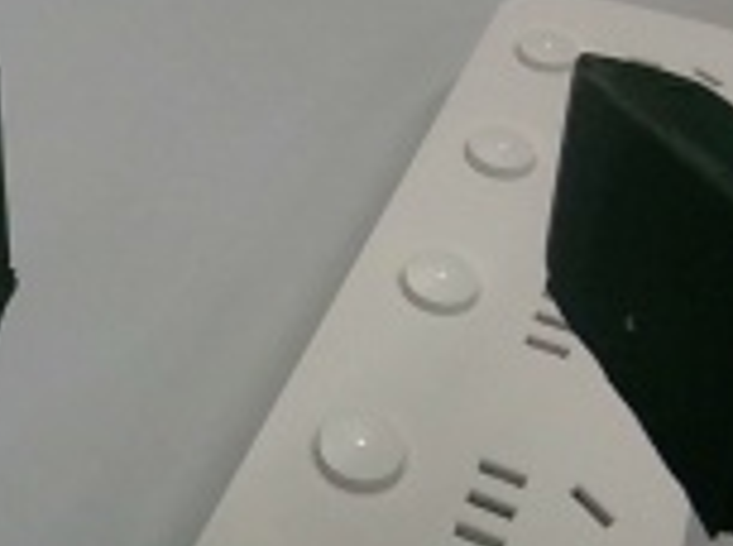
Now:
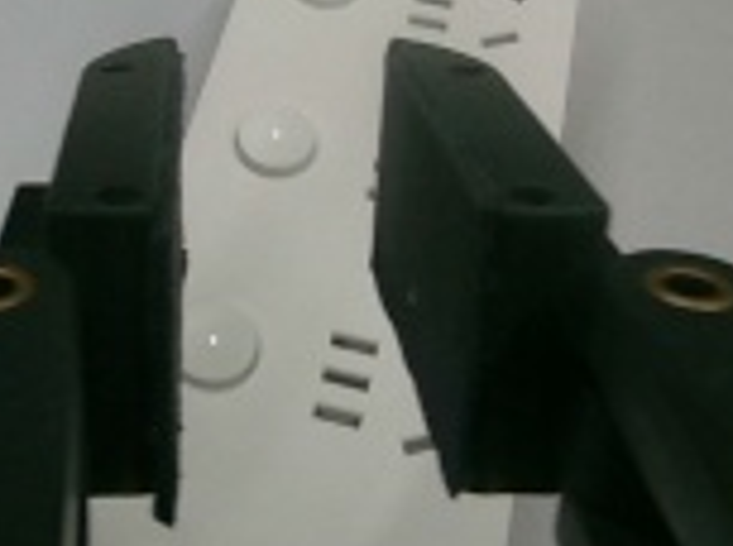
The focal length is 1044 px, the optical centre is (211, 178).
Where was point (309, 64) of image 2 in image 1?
[531, 109]
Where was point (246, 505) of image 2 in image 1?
[470, 406]
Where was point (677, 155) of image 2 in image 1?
out of view
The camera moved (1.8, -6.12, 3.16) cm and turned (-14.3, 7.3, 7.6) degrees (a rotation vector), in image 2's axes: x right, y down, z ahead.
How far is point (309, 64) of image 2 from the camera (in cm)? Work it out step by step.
In image 1: (531, 109)
Lens distortion: small
With the camera's turn undone = (531, 109) rotated by (14.3, -7.3, -7.6) degrees = (373, -191)
Disparity in y = -191 − 64 = -255 px
Pixels from centre = -191 − 178 = -369 px
Depth = (focal length × move down − pixels from centre × move ahead) / disparity = (1044 × (-6.12) − (-369) × 3.16) / (-255) = (-6389.28 − (-1166.04)) / (-255) = -5223.24 / (-255) = 20.5 cm
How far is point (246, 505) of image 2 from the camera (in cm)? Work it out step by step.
In image 1: (470, 406)
Lens distortion: small
With the camera's turn undone = (470, 406) rotated by (14.3, -7.3, -7.6) degrees = (338, 114)
Disparity in y = 114 − 505 = -391 px
Pixels from centre = 114 − 178 = -64 px
Depth = (focal length × move down − pixels from centre × move ahead) / disparity = (1044 × (-6.12) − (-64) × 3.16) / (-391) = (-6389.28 − (-202.24)) / (-391) = -6187.04 / (-391) = 15.8 cm
